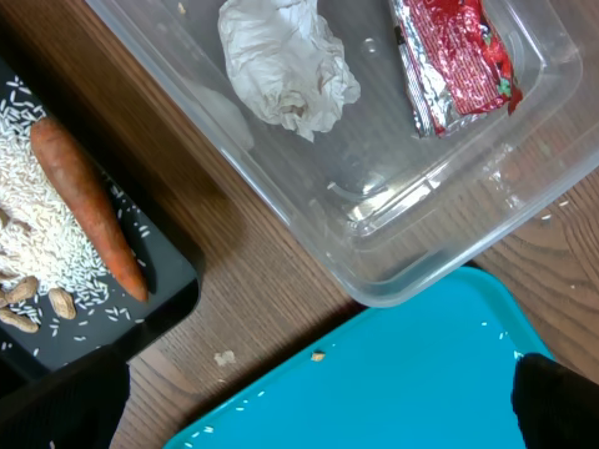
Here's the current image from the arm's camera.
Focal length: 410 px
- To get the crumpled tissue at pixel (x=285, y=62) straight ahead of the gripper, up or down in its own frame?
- Up.
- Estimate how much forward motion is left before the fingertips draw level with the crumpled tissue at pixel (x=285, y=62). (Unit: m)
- 0.157 m.
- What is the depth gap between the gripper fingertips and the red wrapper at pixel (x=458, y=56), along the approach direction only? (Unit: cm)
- 16.6 cm.
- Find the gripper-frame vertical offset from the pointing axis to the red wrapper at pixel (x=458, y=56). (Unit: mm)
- 59 mm up.
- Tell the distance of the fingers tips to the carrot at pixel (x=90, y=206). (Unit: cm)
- 21.1 cm.
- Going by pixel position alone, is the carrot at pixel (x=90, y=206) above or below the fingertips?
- Above.
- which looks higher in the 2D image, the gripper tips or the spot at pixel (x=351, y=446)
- The gripper tips.
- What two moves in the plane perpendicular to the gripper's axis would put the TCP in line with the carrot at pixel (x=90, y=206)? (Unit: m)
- 0.141 m to the left / 0.025 m down.
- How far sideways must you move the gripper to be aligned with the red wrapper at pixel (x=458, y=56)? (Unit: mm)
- 74 mm to the right.
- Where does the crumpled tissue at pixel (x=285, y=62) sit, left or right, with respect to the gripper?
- Left.
